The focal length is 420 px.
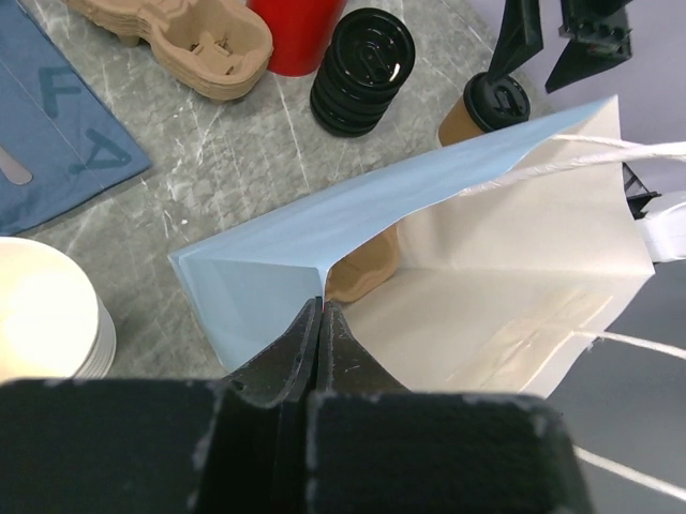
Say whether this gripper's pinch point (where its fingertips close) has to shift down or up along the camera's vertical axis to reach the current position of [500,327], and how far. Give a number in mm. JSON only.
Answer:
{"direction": "down", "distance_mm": 29}

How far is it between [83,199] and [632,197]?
23.07 inches

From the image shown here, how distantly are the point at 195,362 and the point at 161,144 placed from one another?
0.738 feet

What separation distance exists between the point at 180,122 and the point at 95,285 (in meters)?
0.19

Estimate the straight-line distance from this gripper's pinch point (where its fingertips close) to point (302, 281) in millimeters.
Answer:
15

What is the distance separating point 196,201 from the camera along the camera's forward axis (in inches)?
16.76

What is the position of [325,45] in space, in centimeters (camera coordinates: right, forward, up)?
(-1.9, 48.8, 25.1)

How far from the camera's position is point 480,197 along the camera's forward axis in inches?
13.25

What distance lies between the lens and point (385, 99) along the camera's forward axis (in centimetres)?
45.0

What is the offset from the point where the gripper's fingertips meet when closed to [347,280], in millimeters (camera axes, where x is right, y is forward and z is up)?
(12, 261, -2)

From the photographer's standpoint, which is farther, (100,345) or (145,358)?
(145,358)

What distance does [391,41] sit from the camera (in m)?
0.44

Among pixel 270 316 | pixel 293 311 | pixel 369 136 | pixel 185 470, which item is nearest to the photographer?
pixel 185 470

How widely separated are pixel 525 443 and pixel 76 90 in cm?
50.4

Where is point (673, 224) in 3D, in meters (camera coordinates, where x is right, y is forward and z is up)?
(0.317, 0.396, 0.034)

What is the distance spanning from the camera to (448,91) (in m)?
0.60

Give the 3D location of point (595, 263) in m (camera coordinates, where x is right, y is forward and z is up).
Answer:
(0.171, 0.281, -0.003)

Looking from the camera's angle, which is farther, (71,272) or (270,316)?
(71,272)

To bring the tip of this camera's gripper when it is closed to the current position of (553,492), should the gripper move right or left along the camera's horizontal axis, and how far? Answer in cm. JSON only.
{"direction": "right", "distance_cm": 2.1}

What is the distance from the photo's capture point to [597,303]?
265 mm

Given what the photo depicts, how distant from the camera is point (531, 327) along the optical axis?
274 mm

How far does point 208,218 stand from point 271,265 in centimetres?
27.7

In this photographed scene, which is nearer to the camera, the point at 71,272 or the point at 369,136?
the point at 71,272

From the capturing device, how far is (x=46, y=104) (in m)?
0.40

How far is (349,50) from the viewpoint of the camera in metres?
0.43

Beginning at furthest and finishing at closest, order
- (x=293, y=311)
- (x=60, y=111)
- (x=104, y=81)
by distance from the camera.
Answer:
(x=104, y=81) > (x=60, y=111) > (x=293, y=311)

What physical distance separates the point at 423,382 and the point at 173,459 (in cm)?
25.1
